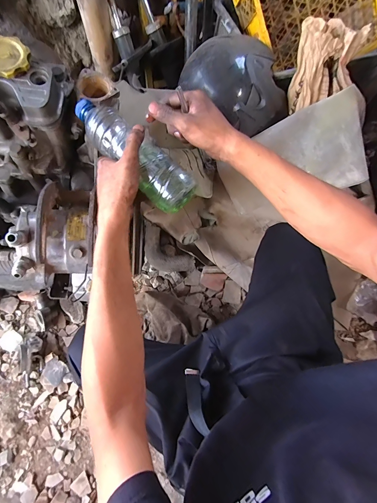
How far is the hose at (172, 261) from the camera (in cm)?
90.6
